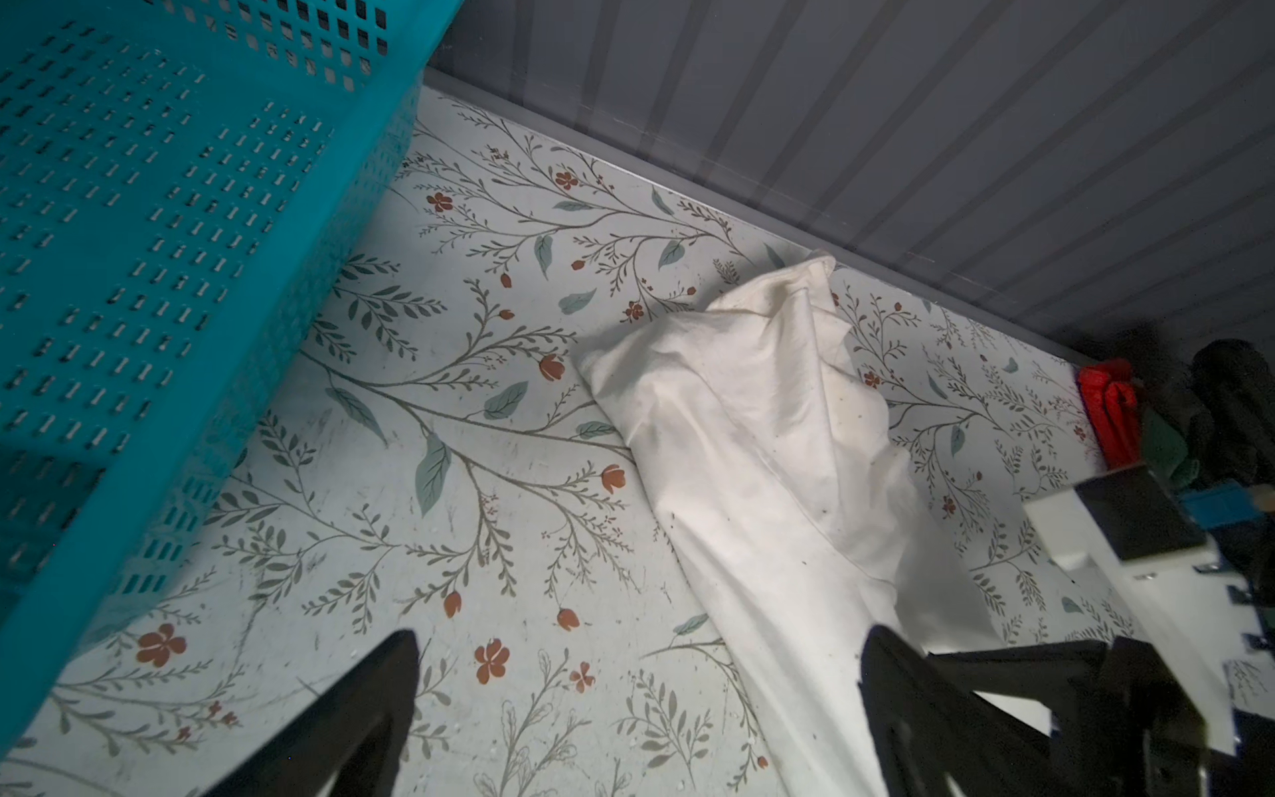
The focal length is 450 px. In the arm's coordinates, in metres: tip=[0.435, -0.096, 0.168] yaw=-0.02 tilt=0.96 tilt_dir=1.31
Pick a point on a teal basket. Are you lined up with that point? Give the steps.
Teal basket: pixel (206, 128)
Where the gripper would land if it went straight down: (535, 644)
Error right in the picture ~ -0.210 m
Error up in the picture ~ 0.247 m
Picture right, in the arm's axes = (cos(yaw), sin(yaw)) = (cos(-0.02), sin(-0.02)) = (1.000, -0.020)
Picture up, in the arm's axes = (-sin(yaw), cos(yaw)) = (0.020, 1.000)
Move = error right * picture right + error up * picture up = -0.210 * (1.000, -0.020) + 0.247 * (0.020, 1.000) = (-0.205, 0.251) m
Goal = tip + move = (0.435, -0.096) + (-0.205, 0.251) = (0.230, 0.155) m
Distance to move = sqrt((-0.205)**2 + 0.251**2) = 0.324 m
Lined up (within 0.02 m)? 0.324 >= 0.02, so no
